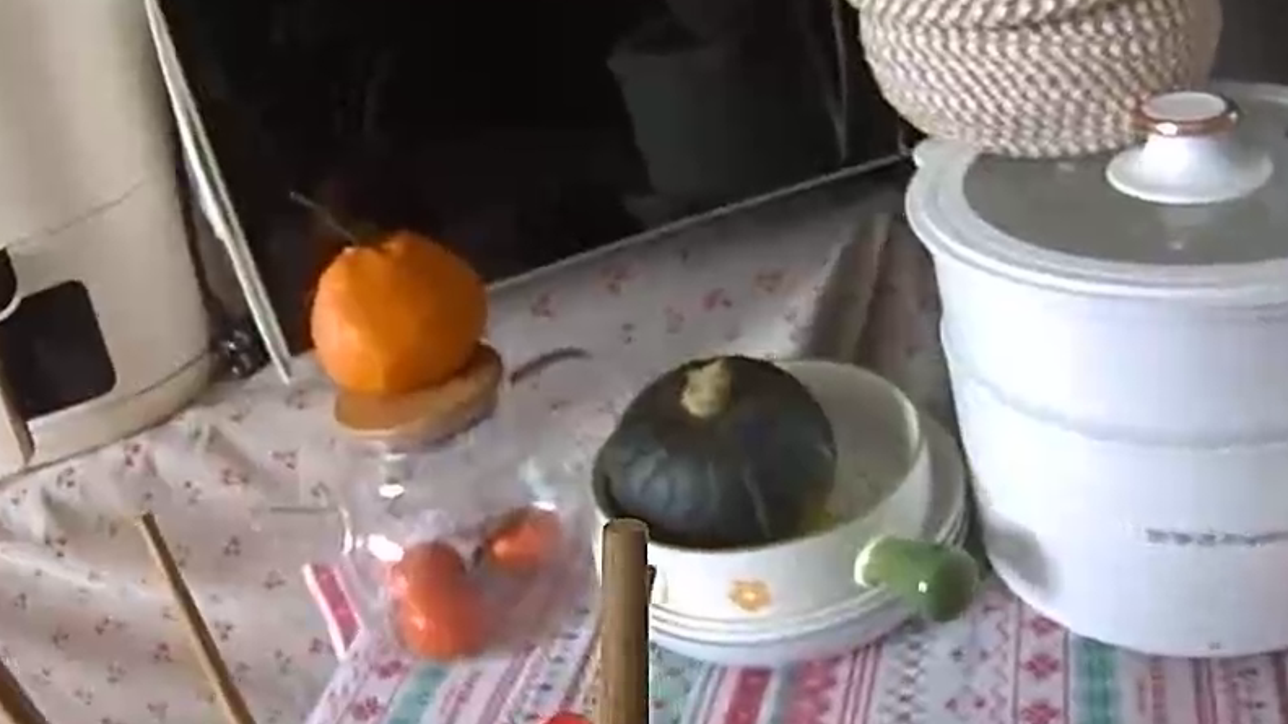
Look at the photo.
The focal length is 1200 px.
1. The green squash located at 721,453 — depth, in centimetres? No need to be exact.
It's roughly 51 centimetres from the lens.
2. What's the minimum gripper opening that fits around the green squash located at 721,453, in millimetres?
Roughly 106 millimetres.
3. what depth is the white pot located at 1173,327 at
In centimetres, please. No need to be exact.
Its depth is about 37 centimetres.
